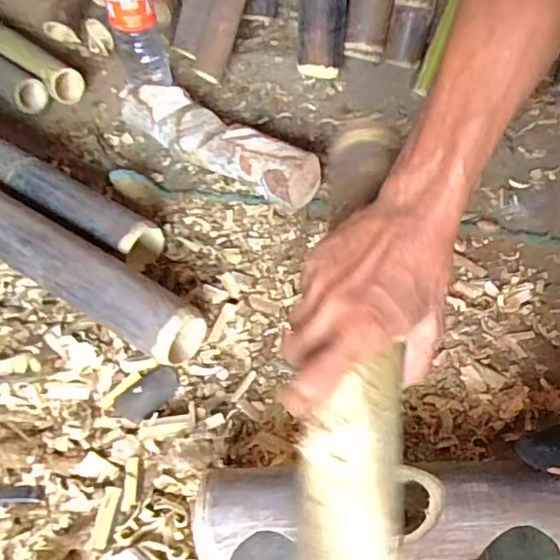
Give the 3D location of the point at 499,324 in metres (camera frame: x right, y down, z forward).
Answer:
(0.250, 0.050, 0.610)

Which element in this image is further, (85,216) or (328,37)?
(328,37)

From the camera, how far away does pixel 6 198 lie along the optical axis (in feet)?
2.281

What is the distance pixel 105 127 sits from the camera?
36.13 inches

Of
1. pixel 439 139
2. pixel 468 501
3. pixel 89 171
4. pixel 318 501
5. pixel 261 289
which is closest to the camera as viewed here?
pixel 318 501

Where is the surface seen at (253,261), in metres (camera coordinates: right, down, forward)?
(-0.028, -0.020, 0.710)

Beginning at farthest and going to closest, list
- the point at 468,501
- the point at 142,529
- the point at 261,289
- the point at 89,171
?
the point at 89,171, the point at 261,289, the point at 142,529, the point at 468,501

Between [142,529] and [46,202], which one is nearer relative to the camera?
[142,529]

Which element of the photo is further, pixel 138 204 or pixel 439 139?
pixel 138 204

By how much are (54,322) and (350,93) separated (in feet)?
1.809

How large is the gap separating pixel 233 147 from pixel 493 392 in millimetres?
450

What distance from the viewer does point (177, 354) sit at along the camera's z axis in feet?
2.023

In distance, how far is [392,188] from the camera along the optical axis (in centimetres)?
36.9

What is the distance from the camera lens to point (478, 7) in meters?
0.347

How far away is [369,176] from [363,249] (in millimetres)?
99

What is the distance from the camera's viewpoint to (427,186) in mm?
359

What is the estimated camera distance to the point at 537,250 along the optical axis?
26.37 inches

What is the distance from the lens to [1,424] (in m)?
0.602

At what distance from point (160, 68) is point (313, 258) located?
685 mm

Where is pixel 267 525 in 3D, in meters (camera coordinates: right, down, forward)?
(-0.009, 0.198, 0.438)

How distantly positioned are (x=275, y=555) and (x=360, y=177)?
0.304 metres

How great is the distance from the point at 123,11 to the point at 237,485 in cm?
69.0

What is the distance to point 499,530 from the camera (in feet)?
1.340
